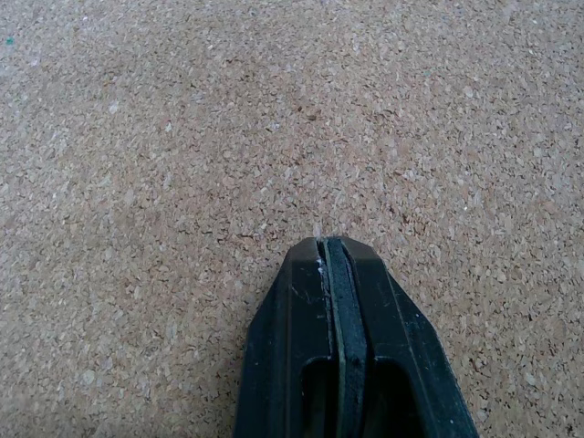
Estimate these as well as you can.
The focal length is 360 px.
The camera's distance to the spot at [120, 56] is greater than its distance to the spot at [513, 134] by 0.024 m.
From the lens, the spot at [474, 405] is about 0.088 m away.
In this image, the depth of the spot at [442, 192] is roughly 0.109 m.
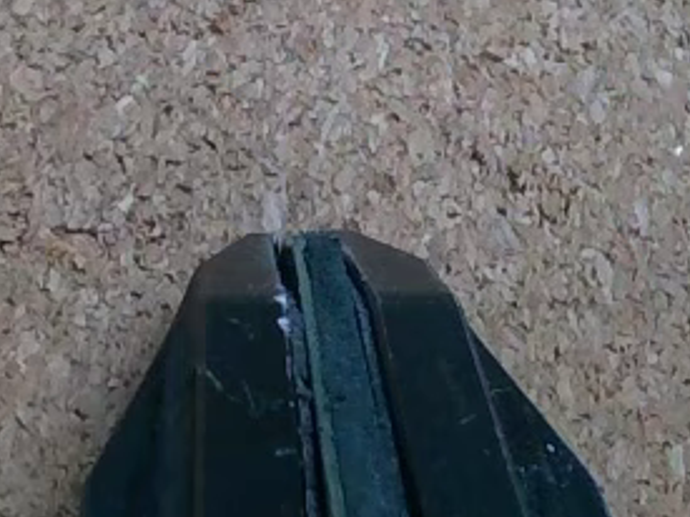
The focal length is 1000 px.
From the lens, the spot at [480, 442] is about 0.068 m away.
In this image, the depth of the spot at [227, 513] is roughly 0.062 m.
